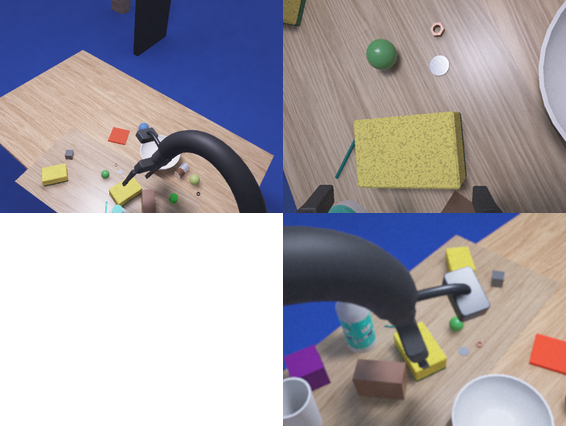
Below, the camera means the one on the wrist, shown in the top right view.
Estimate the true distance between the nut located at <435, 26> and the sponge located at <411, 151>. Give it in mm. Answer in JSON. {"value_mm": 131}
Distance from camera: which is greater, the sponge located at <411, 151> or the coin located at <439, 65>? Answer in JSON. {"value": "coin"}
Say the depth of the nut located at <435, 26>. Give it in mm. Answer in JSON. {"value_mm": 246}
